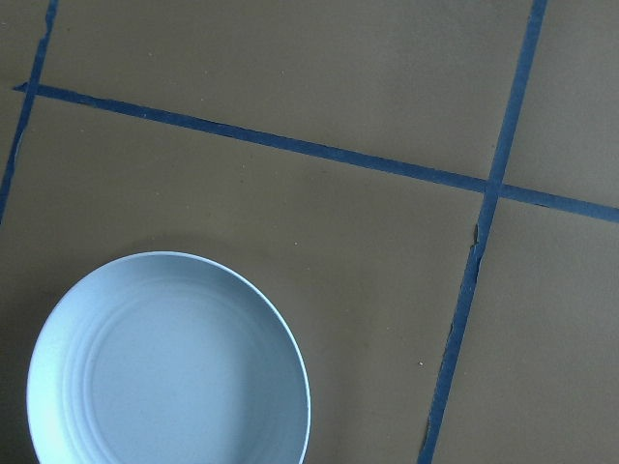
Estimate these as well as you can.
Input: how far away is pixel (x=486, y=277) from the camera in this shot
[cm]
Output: 33.8 cm
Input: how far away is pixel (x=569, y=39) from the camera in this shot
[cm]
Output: 33.5 cm
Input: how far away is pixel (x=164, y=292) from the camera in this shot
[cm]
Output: 36.6 cm
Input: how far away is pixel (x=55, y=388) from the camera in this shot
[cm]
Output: 36.5 cm
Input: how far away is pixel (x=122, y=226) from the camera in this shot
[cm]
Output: 38.3 cm
